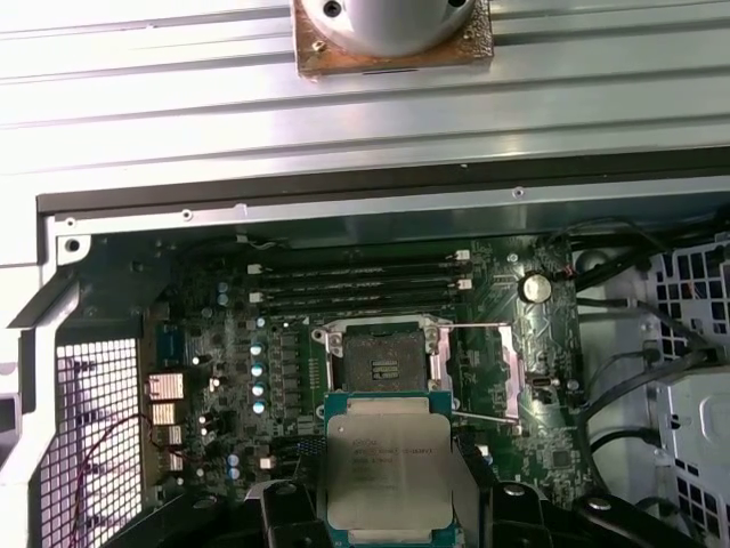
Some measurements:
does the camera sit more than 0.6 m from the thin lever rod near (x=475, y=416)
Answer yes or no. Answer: no
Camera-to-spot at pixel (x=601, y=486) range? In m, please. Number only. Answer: 0.31
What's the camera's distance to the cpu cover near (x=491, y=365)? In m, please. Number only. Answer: 0.33
